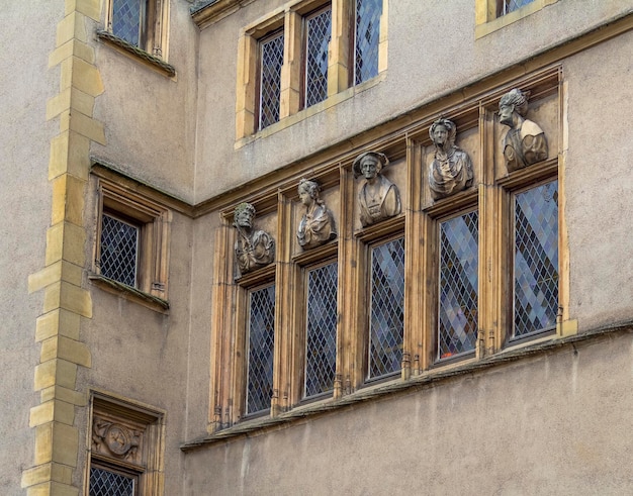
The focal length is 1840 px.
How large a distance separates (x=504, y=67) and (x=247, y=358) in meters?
4.01

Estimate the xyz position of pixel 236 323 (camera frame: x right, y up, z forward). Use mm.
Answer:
(-798, -753, 18234)

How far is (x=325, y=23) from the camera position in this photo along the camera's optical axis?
18.6m

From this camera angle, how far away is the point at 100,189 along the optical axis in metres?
18.0

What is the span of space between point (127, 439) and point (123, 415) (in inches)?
9.4

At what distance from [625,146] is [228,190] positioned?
4944 mm

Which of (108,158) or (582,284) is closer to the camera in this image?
(582,284)

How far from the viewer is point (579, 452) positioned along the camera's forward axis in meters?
14.6

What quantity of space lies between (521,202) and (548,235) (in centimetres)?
51

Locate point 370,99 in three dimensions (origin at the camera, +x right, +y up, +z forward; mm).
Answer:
(518, 1423, 17578)

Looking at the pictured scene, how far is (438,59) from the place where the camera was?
17047 mm

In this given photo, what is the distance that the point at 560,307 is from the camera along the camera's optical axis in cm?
1526

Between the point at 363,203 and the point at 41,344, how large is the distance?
3.30m

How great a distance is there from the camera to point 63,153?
1784cm

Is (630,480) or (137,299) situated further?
(137,299)

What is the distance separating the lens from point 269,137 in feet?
60.8

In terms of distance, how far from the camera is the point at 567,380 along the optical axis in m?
14.9

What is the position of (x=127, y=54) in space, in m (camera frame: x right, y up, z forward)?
(-1.92, 1.98, 18.73)

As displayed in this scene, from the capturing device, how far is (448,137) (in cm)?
1667

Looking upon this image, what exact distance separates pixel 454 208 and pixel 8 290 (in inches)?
176
